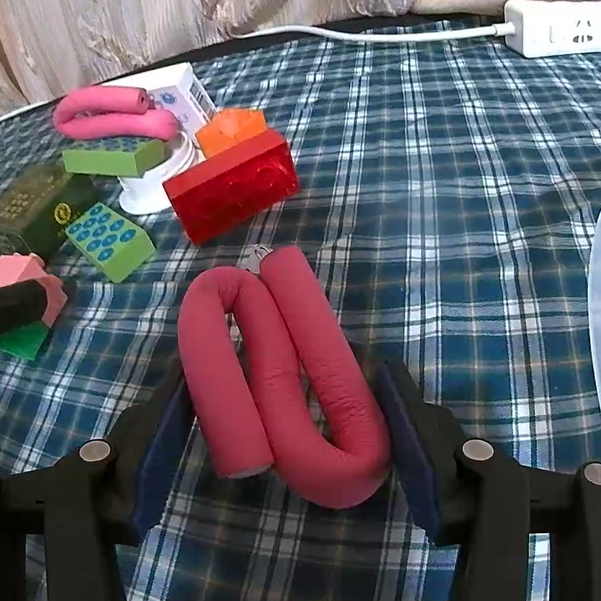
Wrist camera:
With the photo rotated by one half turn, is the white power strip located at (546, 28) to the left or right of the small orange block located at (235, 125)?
left
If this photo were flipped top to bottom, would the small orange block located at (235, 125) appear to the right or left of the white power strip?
left
